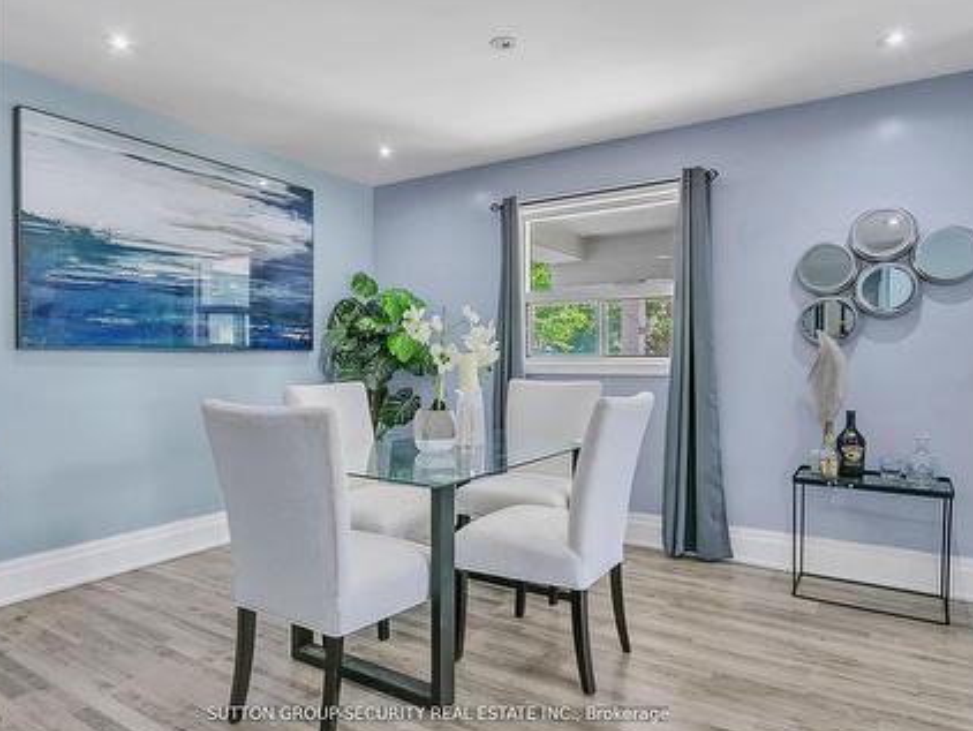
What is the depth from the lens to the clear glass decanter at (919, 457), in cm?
310.0
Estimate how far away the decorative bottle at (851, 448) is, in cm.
318.2
